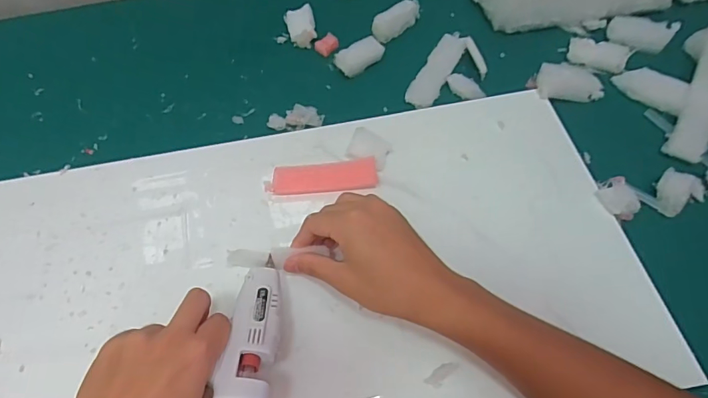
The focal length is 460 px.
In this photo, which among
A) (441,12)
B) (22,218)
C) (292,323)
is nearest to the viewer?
(292,323)

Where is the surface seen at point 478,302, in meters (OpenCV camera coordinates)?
(0.083, 0.071, 0.321)

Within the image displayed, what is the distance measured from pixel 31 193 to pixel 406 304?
380 millimetres

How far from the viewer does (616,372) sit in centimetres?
31.3

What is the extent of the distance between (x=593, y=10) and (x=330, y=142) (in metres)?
0.337

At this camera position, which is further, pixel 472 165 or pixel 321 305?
pixel 472 165

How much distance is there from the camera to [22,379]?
33.5 cm

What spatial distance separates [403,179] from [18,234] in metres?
0.367

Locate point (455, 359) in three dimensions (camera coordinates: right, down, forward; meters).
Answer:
(0.078, 0.126, 0.365)

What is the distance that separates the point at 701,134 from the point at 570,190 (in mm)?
141

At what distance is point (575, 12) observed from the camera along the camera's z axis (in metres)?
0.559

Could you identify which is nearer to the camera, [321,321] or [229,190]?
[321,321]

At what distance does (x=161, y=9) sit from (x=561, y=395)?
595mm

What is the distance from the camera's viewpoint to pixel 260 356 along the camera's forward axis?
12.62 inches

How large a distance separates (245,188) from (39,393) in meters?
0.243

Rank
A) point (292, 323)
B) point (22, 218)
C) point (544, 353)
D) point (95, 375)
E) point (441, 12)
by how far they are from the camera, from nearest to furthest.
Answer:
1. point (95, 375)
2. point (544, 353)
3. point (292, 323)
4. point (22, 218)
5. point (441, 12)

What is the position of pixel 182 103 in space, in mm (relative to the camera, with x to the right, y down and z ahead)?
(-193, -106, 502)

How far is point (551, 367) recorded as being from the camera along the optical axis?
30.6 cm

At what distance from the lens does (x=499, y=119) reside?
1.608ft

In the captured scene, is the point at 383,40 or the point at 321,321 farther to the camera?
the point at 383,40

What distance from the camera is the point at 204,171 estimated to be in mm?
447

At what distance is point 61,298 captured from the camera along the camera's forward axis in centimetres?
37.0

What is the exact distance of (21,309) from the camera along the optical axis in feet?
1.187
